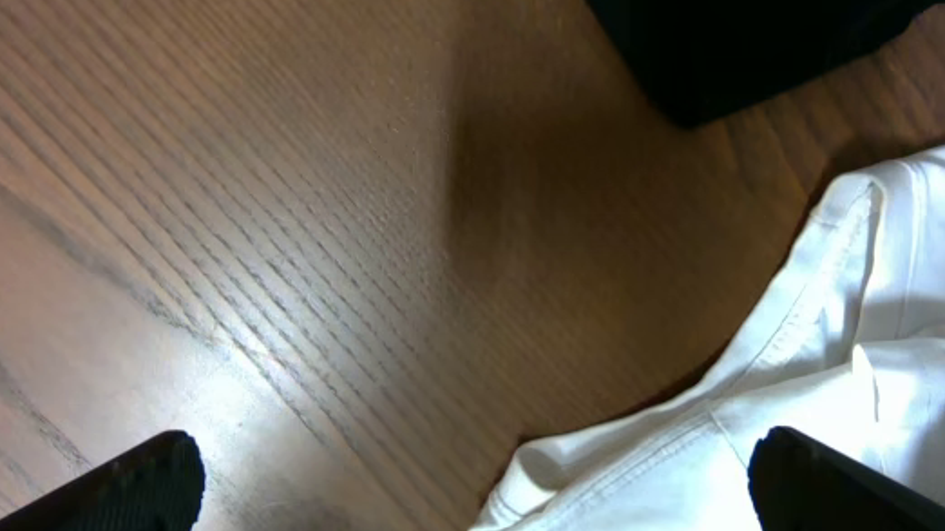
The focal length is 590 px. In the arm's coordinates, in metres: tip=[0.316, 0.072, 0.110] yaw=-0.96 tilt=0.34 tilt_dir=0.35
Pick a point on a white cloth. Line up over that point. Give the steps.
White cloth: pixel (891, 352)
Going straight down, the gripper lands at: (445, 303)
Gap right in the image ≈ 0.166 m
Gap up in the image ≈ -0.017 m
Image right, in the arm's axes = (cos(yaw), sin(yaw)) = (cos(-0.96), sin(-0.96)) = (0.574, -0.819)
Image up, in the arm's axes = (-sin(yaw), cos(yaw)) = (0.819, 0.574)
Move = gap right × image right + gap up × image up = 0.166 × (0.574, -0.819) + (-0.017) × (0.819, 0.574) = (0.081, -0.146) m
Target = tip + move = (0.316, 0.072) + (0.081, -0.146) = (0.397, -0.074) m
Distance to move = √(0.081² + (-0.146)²) = 0.167 m
Lined up already (within 0.02 m)? 0.167 ≥ 0.02, so no
